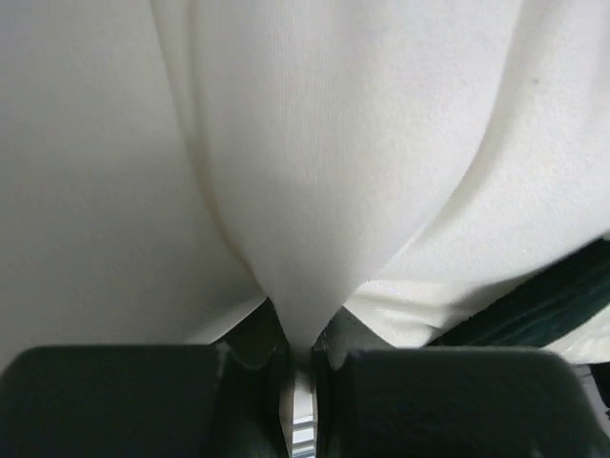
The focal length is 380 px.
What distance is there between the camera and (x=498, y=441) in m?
0.028

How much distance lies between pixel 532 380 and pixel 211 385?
28 millimetres

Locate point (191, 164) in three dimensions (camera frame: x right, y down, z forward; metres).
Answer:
(-0.038, -0.024, 0.129)

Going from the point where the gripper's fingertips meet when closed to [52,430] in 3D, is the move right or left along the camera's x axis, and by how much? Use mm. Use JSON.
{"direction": "left", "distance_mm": 18}

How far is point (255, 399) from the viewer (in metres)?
0.048

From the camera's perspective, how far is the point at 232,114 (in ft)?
0.398

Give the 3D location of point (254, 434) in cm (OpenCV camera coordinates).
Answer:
(-0.7, 3.1, 5.8)

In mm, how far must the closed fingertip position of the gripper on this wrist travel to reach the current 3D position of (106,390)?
119

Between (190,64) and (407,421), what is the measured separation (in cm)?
11.7

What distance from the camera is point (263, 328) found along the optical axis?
0.088m

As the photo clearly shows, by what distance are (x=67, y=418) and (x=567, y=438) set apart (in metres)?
0.039

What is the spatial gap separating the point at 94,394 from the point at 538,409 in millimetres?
36

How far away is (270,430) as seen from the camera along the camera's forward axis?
0.212ft

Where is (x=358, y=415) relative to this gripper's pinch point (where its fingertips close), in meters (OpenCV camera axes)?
(0.007, -0.002, -0.118)

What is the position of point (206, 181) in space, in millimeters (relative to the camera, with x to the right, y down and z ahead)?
(-34, -18, 132)

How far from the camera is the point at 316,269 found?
146 mm

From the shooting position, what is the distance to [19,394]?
0.102ft

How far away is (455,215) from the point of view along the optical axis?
6.13 inches

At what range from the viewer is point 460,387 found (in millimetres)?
31
